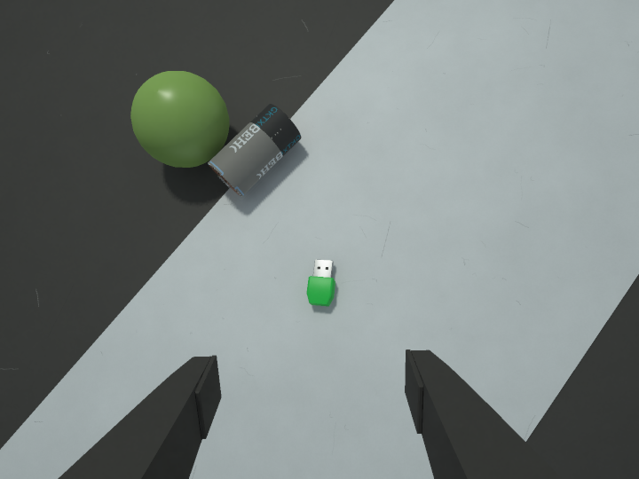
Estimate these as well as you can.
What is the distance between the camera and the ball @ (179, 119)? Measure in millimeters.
270 millimeters

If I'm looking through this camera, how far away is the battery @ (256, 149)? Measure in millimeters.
284 millimeters

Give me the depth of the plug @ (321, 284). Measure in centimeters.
26.5 centimeters

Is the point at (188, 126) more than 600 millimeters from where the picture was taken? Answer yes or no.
no

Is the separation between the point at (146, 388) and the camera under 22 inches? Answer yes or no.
yes

